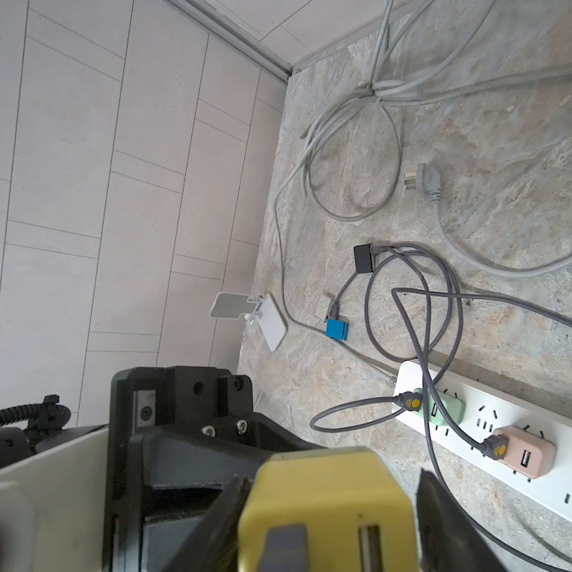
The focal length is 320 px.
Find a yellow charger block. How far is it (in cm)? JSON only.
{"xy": [335, 491], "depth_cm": 7.6}
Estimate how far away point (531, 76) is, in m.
0.355
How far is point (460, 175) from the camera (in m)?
0.408
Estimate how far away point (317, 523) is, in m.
0.072
